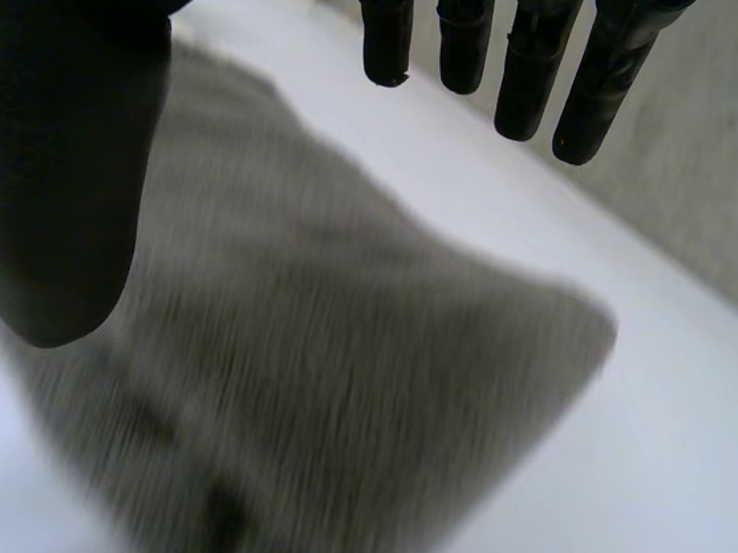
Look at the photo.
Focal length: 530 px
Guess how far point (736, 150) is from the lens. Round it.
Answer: Around 22 inches
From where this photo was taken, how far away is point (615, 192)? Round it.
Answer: Around 25 inches
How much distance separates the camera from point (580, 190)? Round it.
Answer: Around 26 inches
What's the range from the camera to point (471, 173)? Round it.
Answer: Around 21 inches
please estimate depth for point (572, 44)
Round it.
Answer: Around 25 inches
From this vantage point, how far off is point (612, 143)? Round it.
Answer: Around 25 inches
